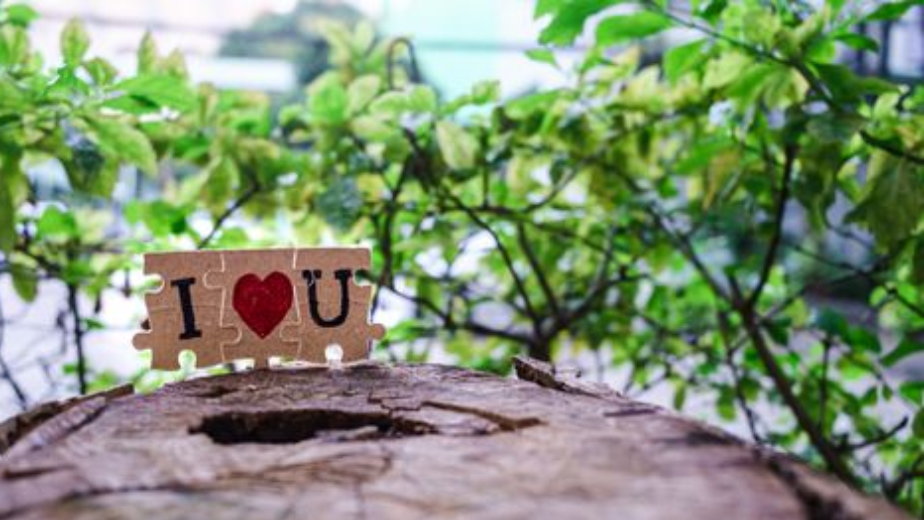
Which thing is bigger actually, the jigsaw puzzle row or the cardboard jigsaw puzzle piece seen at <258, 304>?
The jigsaw puzzle row, by longest dimension.
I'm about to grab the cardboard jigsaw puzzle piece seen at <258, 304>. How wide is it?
I'd put it at 22 millimetres.
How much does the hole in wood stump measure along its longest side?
It's 61 millimetres long.
